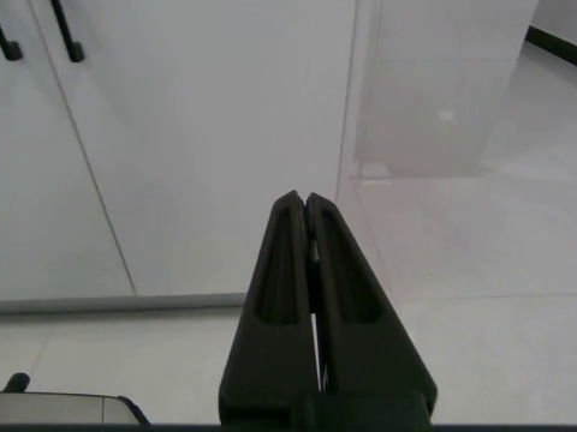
- front-most of the cabinet doors near <195, 120>, the point at <390, 31>: the cabinet doors near <195, 120>
- the point at <528, 288> z-depth: 954 millimeters
- the point at <435, 125> z-depth: 1245 millimeters
- proximity winner the point at <116, 333> vs the point at <476, 78>: the point at <116, 333>
- real distance the point at <390, 31> to the cabinet doors near <195, 120>: 727 millimeters
- the point at <106, 364> depth value: 789 millimeters
- the point at <476, 78> to the point at <435, 125> dist: 170 millimeters
- the point at <183, 359> / the point at <528, 288> distance: 813 millimeters
